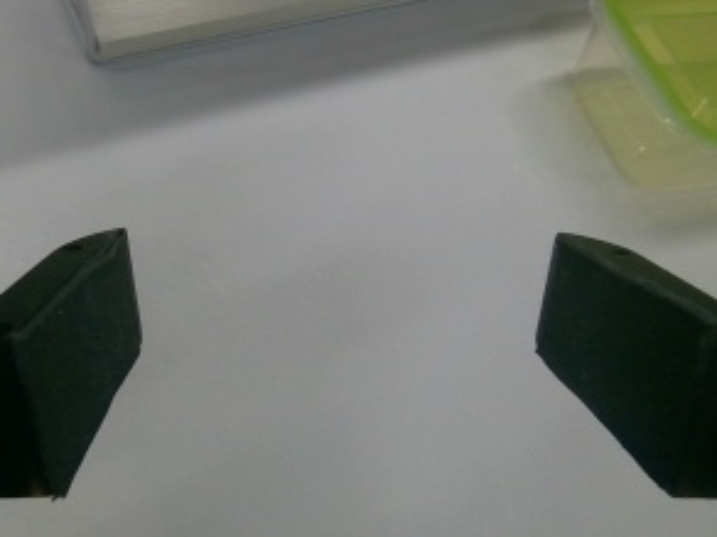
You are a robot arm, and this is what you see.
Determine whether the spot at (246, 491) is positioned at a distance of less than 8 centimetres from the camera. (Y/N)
N

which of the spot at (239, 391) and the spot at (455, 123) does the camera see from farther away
the spot at (455, 123)

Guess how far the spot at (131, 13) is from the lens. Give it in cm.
roughly 24.6 centimetres

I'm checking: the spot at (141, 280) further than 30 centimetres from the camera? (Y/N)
N

